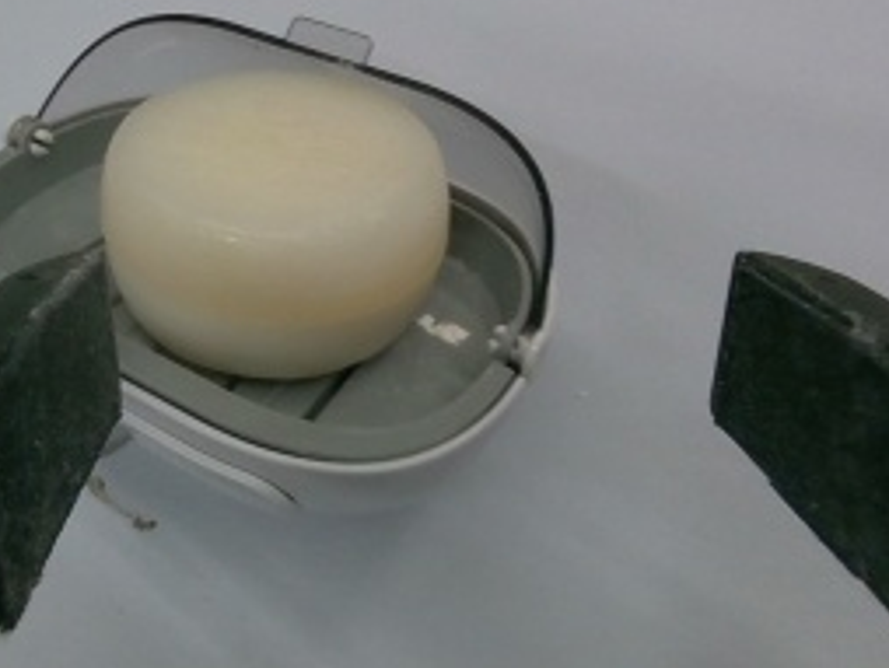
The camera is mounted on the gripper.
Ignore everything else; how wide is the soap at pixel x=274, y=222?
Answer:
Approximately 64 millimeters
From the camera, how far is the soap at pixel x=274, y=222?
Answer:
Approximately 129 millimeters
